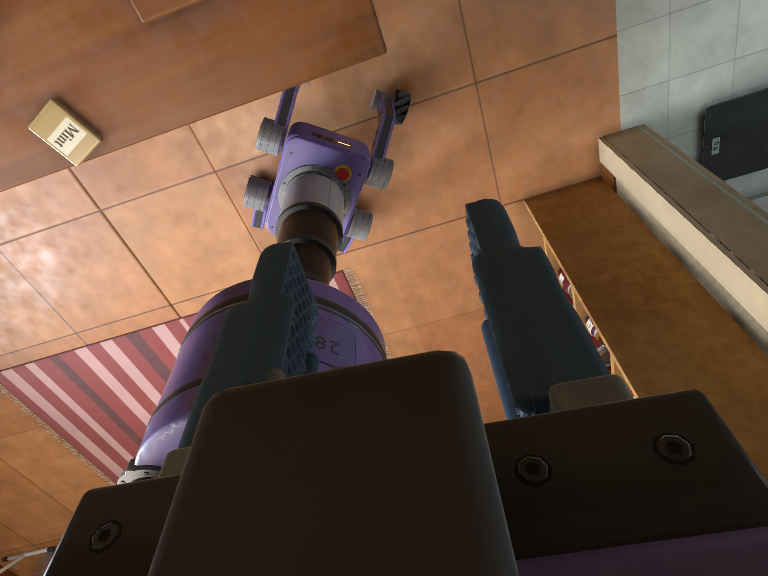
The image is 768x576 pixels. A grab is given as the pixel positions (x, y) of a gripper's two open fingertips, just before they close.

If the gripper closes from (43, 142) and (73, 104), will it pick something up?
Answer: Yes

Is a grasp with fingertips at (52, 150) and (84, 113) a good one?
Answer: Yes

